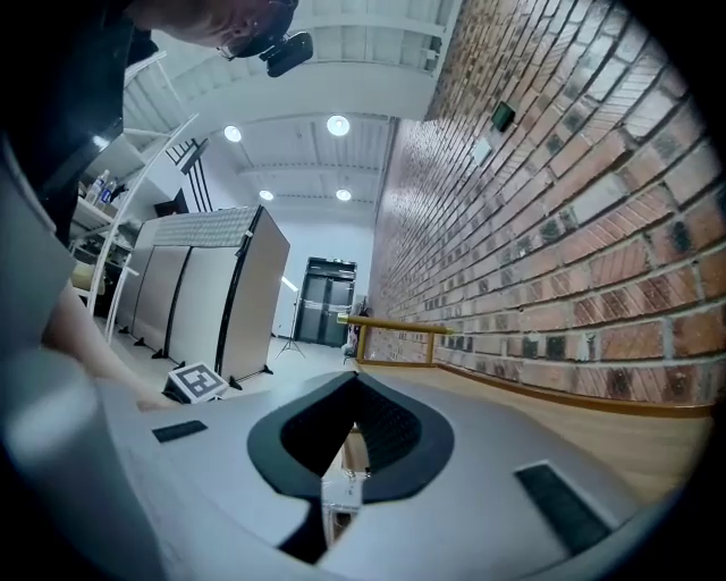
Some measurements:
How much greater is the camera distance to point x=332, y=314 than to point x=386, y=136?
Point x=332, y=314 sits 7.3 feet further back.
Does point x=295, y=158 appear deeper in the image than point x=294, y=369? True or false?
True.
Along the viewing direction, how far away is point x=461, y=268?
I'd estimate 2.0 feet.
What's the range from the camera to point x=433, y=329?
Its depth is about 1.7 feet.
What distance is point x=340, y=361 from the camera at?
Its depth is about 12.0 feet.
